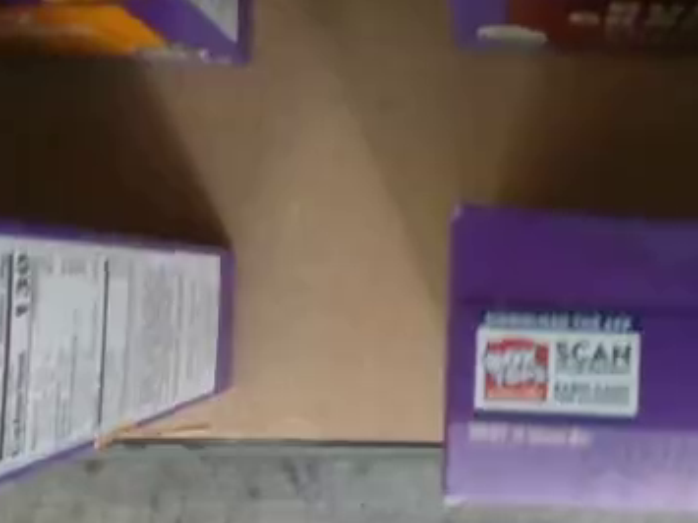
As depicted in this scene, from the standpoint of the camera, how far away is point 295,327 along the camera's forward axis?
1.273 feet

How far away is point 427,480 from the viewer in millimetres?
451

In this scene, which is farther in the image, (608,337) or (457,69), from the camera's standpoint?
(457,69)

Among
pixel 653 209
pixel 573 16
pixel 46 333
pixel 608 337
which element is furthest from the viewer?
pixel 653 209

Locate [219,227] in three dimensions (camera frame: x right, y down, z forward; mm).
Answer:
(-42, -11, 390)

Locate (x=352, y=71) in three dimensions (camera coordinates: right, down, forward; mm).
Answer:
(1, -62, 386)

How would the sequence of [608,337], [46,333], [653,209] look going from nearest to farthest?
[608,337] < [46,333] < [653,209]

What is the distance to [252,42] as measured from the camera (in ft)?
1.275

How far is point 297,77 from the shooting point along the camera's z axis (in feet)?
1.271

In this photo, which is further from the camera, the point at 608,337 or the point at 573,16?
the point at 573,16

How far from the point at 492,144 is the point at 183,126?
100mm

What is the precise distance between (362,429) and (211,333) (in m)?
0.061

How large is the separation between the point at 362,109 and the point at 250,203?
0.156 ft

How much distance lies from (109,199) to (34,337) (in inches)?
6.80

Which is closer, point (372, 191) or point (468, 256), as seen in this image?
point (468, 256)

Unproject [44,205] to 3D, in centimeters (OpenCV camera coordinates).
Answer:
(-9.9, -1.8, 39.6)

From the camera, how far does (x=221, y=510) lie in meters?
0.461

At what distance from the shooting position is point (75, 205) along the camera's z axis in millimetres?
395

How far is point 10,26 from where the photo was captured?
34.1cm

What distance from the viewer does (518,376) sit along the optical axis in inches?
7.06

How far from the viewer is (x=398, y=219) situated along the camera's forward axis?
1.262 feet
